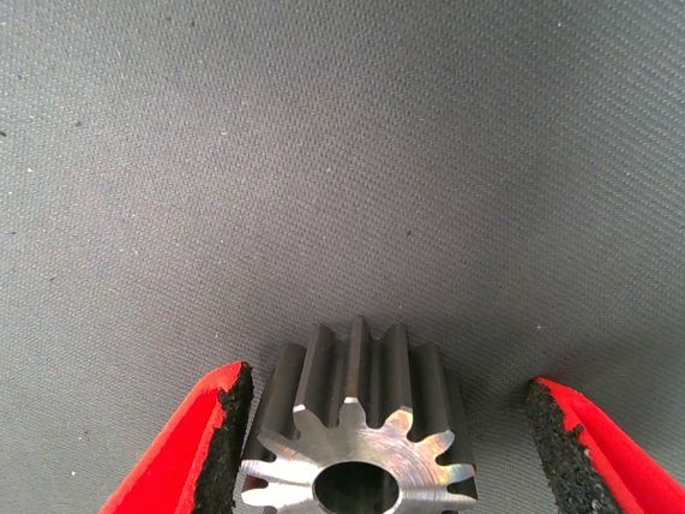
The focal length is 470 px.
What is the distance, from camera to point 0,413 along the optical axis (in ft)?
0.348

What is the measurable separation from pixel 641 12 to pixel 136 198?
8.2 cm

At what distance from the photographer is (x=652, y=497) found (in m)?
0.061

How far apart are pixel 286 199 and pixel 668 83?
0.060 m

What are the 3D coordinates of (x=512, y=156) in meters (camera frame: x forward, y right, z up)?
(0.073, 0.027, 0.016)

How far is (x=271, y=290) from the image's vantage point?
0.284 ft

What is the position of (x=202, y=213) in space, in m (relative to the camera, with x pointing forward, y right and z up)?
(0.081, -0.024, 0.008)

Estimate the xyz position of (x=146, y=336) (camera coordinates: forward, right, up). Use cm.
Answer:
(9.3, -3.9, -1.6)

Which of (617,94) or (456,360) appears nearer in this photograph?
(617,94)

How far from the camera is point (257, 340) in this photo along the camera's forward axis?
9.2 centimetres

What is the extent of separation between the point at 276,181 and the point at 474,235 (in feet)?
0.113

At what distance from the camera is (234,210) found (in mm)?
81

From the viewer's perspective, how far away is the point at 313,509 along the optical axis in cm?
8.2

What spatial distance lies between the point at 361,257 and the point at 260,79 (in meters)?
0.033

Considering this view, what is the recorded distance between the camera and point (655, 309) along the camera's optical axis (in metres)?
0.082

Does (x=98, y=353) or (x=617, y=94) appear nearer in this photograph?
(x=617, y=94)

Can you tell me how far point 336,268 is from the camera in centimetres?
8.4

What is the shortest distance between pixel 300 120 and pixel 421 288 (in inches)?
1.40

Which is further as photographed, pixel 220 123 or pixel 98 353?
pixel 98 353

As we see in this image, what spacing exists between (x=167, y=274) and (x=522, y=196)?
0.064 metres

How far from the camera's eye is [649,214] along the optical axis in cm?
7.5
